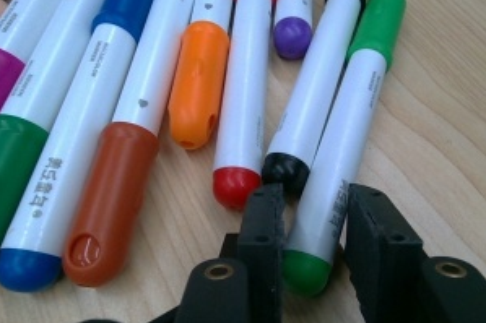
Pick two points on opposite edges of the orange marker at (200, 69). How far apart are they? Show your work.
Physical size ≈ 1.5 cm
Edge pixels: (177, 66), (222, 73)
Apparent size = √((222 − 177)² + (73 − 66)²) = 46 px
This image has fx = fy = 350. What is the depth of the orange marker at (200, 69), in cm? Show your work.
Depth = focal length × physical size / apparent size = 350 × 1.5 / 46 = 11.4 cm
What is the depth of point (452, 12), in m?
0.165
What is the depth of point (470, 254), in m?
0.117
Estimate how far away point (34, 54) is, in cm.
11.7
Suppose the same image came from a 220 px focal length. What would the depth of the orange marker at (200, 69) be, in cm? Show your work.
Depth = focal length × physical size / apparent size = 220 × 1.5 / 46 = 7.2 cm
